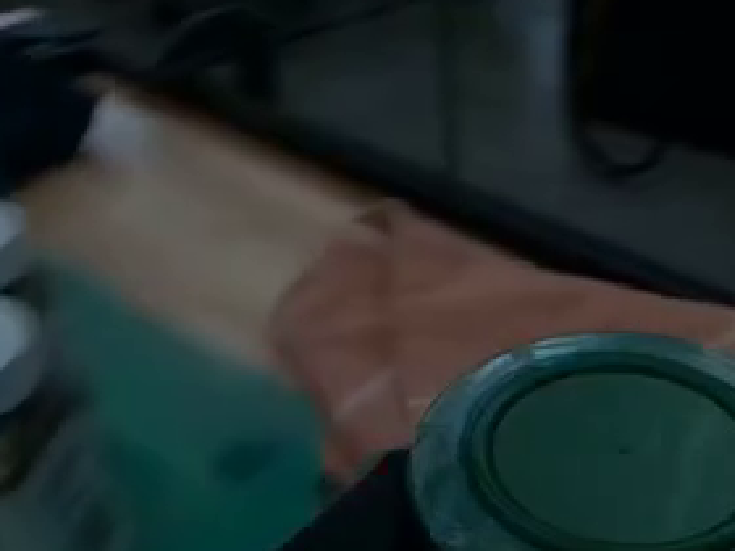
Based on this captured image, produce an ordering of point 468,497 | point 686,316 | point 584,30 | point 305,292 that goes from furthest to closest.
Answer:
point 584,30 > point 305,292 > point 686,316 > point 468,497

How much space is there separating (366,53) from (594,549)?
10.232 feet

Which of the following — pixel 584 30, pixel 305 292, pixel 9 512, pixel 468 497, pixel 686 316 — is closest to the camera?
pixel 468 497

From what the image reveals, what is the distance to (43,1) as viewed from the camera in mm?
3604

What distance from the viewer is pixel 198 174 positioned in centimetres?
56.2

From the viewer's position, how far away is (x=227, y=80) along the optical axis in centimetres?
66.0

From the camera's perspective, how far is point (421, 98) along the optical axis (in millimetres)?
2757

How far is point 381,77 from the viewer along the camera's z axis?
2.921 metres

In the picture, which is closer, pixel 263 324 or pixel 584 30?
pixel 263 324

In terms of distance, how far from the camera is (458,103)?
2.702m

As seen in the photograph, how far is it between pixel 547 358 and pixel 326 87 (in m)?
2.828

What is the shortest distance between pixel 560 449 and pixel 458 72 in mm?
2926

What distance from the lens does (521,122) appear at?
100.97 inches

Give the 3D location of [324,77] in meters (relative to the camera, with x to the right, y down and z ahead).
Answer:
(-0.125, -0.643, 2.943)

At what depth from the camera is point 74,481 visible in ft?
0.868

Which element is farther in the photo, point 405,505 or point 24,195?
point 24,195

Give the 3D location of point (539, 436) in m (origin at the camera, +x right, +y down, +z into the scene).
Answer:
(0.018, 0.017, 0.087)

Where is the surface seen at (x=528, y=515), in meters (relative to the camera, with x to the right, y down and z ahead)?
(0.015, 0.023, 0.078)

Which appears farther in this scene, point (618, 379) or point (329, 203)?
point (329, 203)

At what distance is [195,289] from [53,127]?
19.6 centimetres

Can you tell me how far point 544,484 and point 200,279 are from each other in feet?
1.286

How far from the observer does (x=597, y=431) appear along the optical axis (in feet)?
0.281

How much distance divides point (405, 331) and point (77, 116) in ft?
1.059
